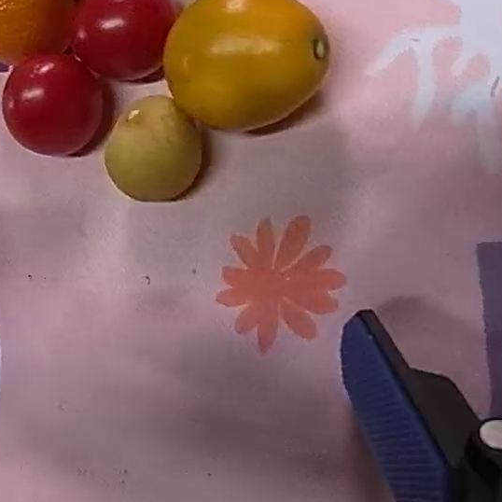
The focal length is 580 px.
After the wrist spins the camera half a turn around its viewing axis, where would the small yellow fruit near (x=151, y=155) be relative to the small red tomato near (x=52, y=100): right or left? left
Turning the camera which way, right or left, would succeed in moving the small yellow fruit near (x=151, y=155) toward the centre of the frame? left
